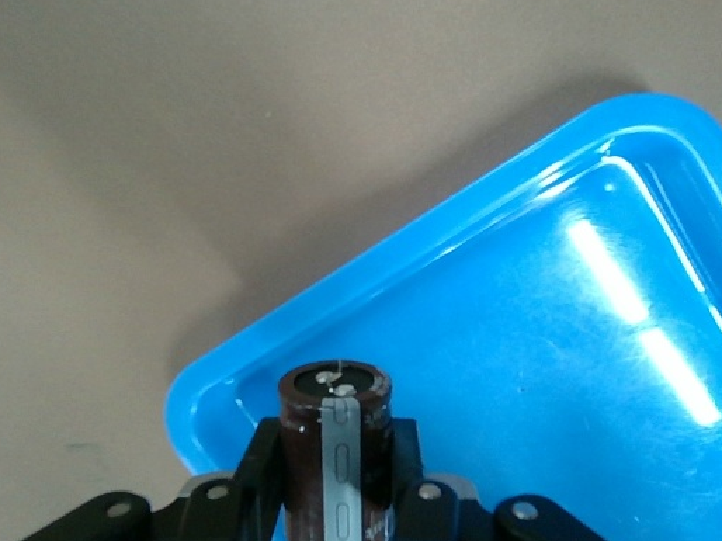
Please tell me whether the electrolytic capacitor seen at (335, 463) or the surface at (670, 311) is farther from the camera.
That would be the surface at (670, 311).
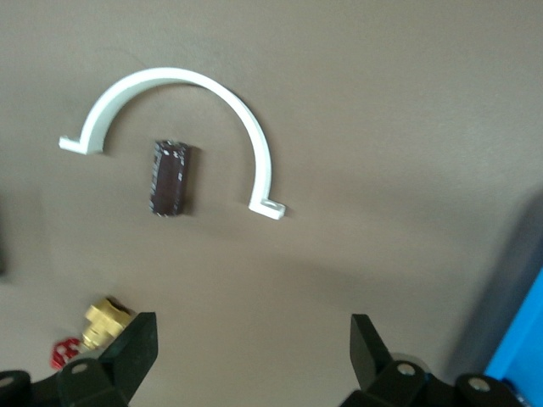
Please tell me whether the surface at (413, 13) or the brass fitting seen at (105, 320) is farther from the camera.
That would be the brass fitting seen at (105, 320).
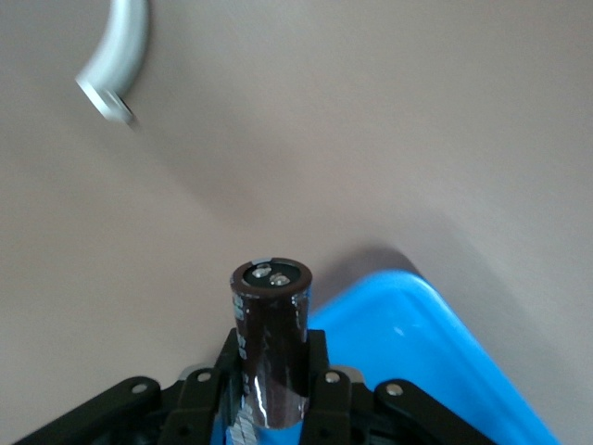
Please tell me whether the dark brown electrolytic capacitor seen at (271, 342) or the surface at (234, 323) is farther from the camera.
That would be the surface at (234, 323).
